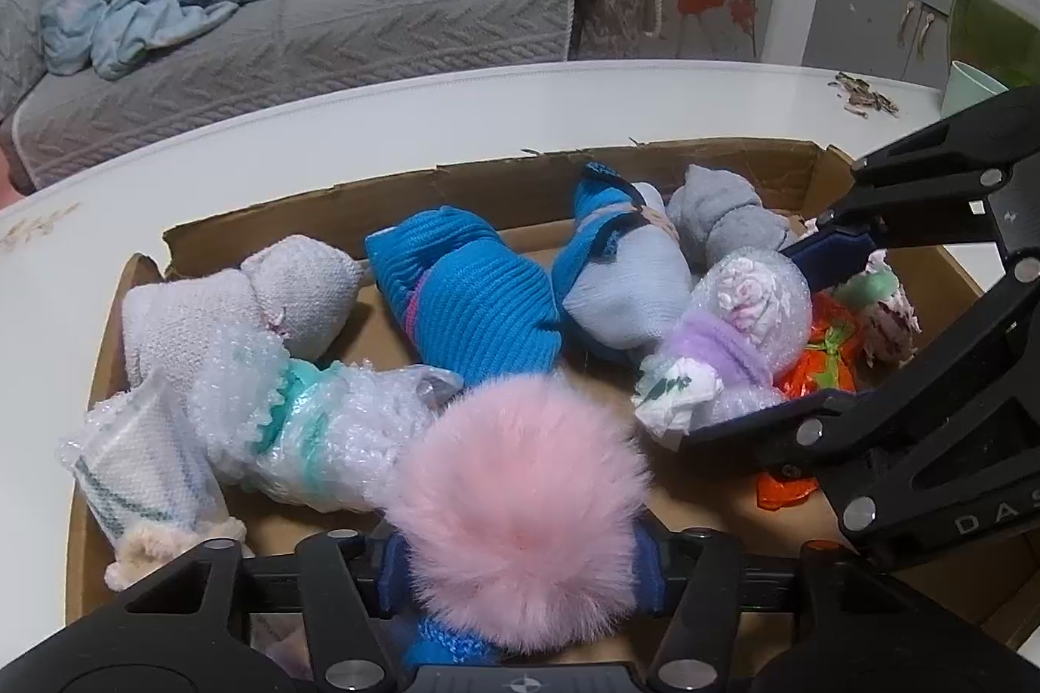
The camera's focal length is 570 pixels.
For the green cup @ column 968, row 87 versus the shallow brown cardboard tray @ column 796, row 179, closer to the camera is the shallow brown cardboard tray.
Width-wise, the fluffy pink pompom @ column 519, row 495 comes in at 5.4 centimetres.
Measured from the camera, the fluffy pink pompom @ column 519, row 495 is 11.7 centimetres away.
